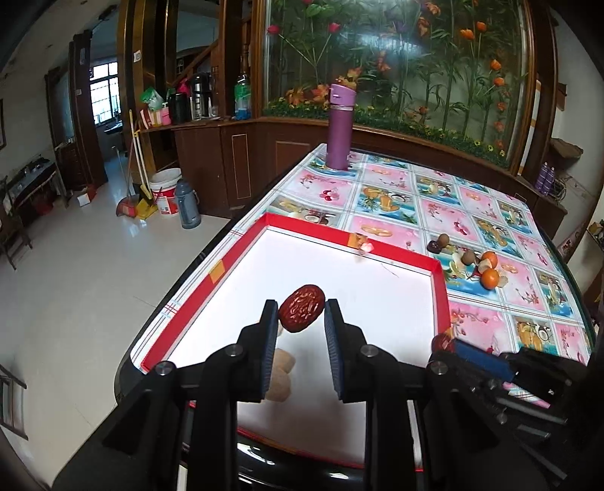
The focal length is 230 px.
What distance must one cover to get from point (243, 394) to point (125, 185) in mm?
3206

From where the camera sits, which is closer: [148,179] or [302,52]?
[302,52]

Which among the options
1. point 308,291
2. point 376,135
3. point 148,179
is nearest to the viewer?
point 308,291

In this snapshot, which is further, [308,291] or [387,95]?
[387,95]

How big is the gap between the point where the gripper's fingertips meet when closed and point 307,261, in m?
0.170

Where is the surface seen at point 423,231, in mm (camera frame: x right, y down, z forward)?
(223, -31, 375)

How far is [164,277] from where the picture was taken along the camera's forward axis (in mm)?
1232

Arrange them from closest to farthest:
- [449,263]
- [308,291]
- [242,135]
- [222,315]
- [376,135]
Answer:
1. [308,291]
2. [222,315]
3. [449,263]
4. [376,135]
5. [242,135]

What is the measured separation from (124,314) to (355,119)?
5.848 ft

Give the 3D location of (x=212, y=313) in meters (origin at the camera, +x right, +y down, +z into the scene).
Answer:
(-0.092, 0.068, 0.228)

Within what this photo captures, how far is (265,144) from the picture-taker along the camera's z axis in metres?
1.395

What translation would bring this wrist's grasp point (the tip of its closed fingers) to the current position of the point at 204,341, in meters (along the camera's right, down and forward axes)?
(-0.093, 0.056, 0.072)

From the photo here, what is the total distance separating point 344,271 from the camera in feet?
0.951

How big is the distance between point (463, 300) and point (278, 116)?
1435mm

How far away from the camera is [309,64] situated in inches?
42.33

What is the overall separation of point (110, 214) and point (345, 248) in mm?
2485

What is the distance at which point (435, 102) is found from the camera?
1.021m

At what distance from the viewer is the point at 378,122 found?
120.5cm

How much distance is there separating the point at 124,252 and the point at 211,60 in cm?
156.4

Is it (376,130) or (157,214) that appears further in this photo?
(157,214)

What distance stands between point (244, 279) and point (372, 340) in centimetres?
15.9

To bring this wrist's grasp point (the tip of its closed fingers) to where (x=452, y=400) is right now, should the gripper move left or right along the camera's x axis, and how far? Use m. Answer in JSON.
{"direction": "right", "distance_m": 0.046}

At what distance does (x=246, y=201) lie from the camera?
165.1 centimetres

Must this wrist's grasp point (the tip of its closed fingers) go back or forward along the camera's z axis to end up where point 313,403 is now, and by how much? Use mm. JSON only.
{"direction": "forward", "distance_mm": 33}

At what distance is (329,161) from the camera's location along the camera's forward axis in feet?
1.880

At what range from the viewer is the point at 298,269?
0.287 m

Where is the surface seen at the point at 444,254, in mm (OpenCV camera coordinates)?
(240, 9, 332)
